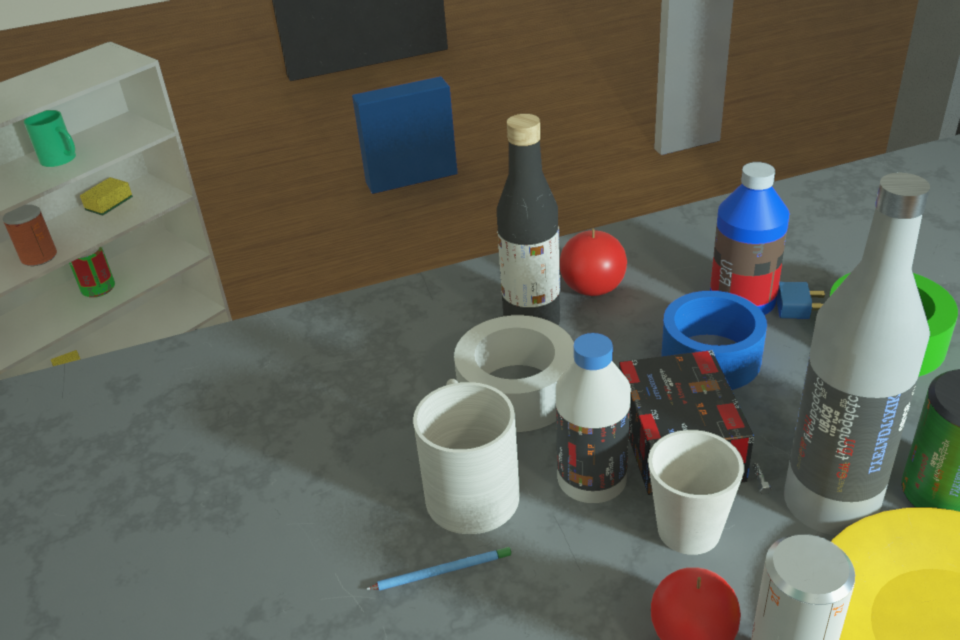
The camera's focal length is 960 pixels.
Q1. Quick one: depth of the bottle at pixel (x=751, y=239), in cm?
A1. 93.9 cm or so.

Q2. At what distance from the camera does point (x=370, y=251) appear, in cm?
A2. Around 285.5 cm.

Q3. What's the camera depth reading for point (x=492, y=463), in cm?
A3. Roughly 75.4 cm from the viewpoint.

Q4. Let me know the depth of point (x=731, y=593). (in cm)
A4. Approximately 67.8 cm.

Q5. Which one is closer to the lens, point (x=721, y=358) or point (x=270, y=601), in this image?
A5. The closer one is point (x=270, y=601).

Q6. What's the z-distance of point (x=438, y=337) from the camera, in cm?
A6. About 100.7 cm.

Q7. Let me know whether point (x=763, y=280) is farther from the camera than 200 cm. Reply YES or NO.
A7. NO

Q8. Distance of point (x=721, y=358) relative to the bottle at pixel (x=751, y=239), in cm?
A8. Around 13.2 cm.

